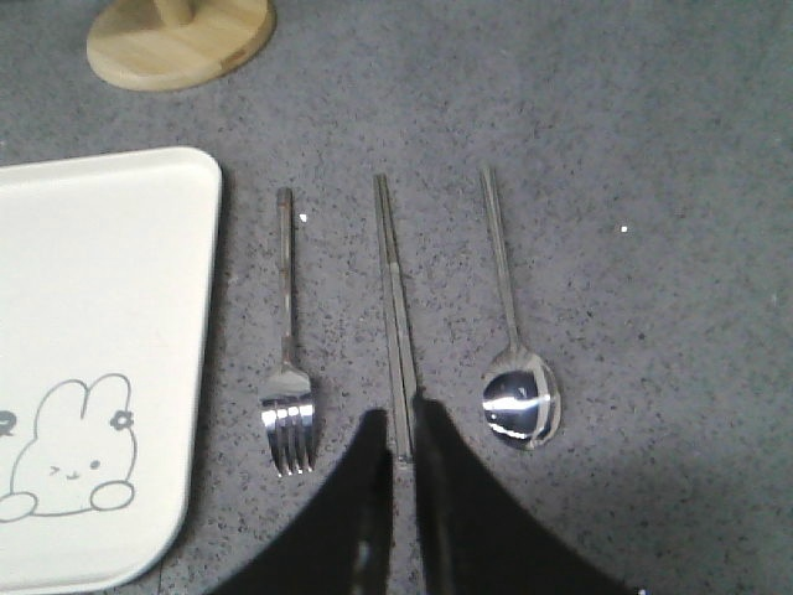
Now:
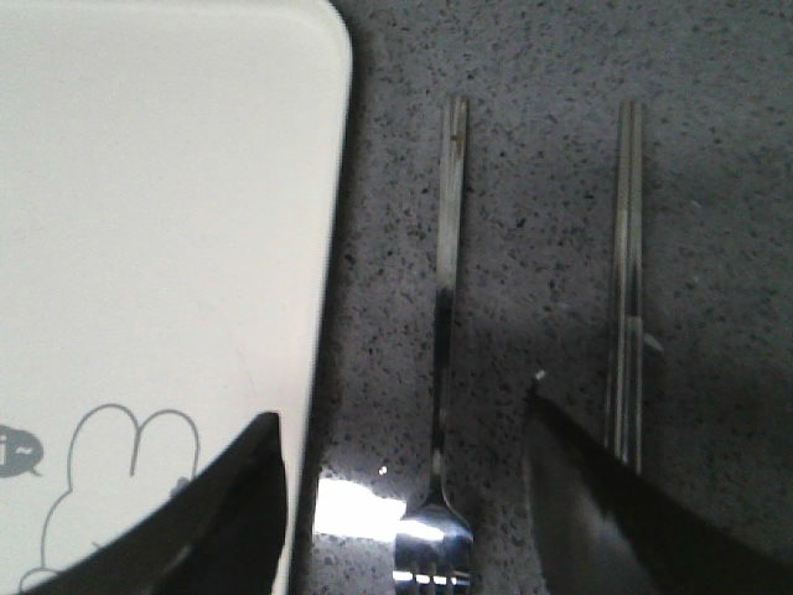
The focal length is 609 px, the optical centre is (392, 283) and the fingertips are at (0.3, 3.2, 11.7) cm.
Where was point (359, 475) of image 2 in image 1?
[240, 383]
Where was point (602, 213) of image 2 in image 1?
[371, 225]
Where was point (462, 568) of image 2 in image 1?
[308, 397]
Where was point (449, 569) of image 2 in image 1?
[298, 400]
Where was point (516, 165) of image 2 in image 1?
[321, 213]
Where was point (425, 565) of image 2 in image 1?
[282, 402]
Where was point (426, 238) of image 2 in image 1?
[274, 255]
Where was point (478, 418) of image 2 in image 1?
[314, 335]
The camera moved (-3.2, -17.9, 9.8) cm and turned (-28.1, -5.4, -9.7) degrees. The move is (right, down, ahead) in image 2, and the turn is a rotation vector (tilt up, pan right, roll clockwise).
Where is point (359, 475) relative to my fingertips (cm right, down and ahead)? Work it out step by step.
Same point in image 1: (240, 383)
Lens distortion: small
With the camera's turn undone = (240, 383) rotated by (28.1, 5.4, 9.7) degrees = (306, 54)
Parallax in y = 54 - 475 = -421 px
Pixels from centre = 54 - 283 = -229 px
Depth = (focal length · move down - pixels from centre · move ahead) / parallax = (609 · (-17.9) - (-229) · 9.8) / (-421) = (-10901.1 - (-2244.2)) / (-421) = -8656.9 / (-421) = 20.6 cm
Right of the camera = (x - centre x) · depth / focal length = (359 - 392) · 20.6 / 609 = -1.1 cm
Down from the camera = (y - centre y) · depth / focal length = (475 - 283) · 20.6 / 609 = 6.5 cm
Offset = (right, down, depth) - fingertips = (-1.1, 6.5, 20.6) - (0.3, 3.2, 11.7) = (-1.4, 3.3, 8.9) cm
Between the fingers? no
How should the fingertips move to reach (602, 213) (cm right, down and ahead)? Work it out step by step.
Same point in image 1: (371, 225)
Lens distortion: small
With the camera's turn undone = (371, 225) rotated by (28.1, 5.4, 9.7) degrees = (472, -118)
Parallax in y = -118 - 213 = -331 px
Pixels from centre = -118 - 283 = -401 px
Depth = (focal length · move down - pixels from centre · move ahead) / parallax = (609 · (-17.9) - (-401) · 9.8) / (-331) = (-10901.1 - (-3929.8)) / (-331) = -6971.3 / (-331) = 21.1 cm
Right of the camera = (x - centre x) · depth / focal length = (602 - 392) · 21.1 / 609 = 7.3 cm
Down from the camera = (y - centre y) · depth / focal length = (213 - 283) · 21.1 / 609 = -2.4 cm
Offset = (right, down, depth) - fingertips = (7.3, -2.4, 21.1) - (0.3, 3.2, 11.7) = (7.0, -5.6, 9.4) cm
Between the fingers? no
